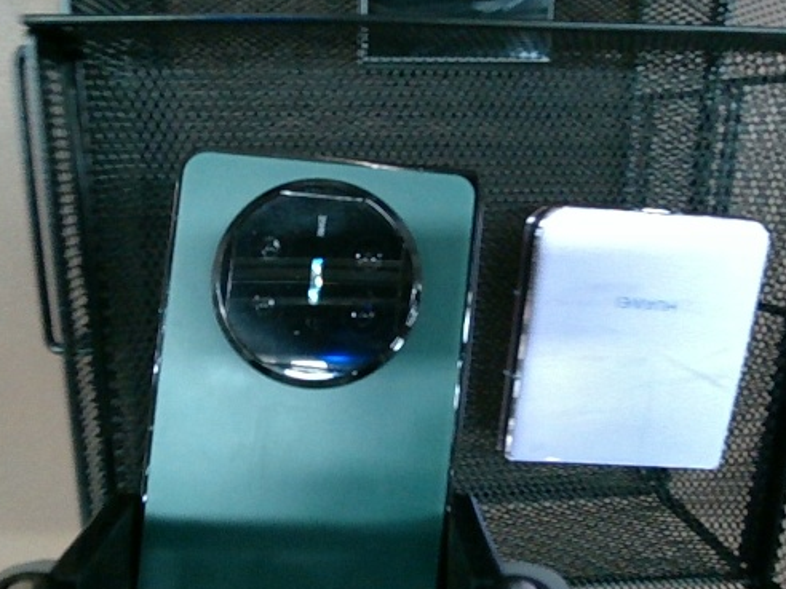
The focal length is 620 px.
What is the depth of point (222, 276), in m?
0.136
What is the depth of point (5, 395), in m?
0.322
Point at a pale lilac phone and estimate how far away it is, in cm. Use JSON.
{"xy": [636, 337], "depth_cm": 19.4}
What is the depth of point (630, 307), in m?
0.191
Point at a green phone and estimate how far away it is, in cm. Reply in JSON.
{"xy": [301, 436], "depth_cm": 13.7}
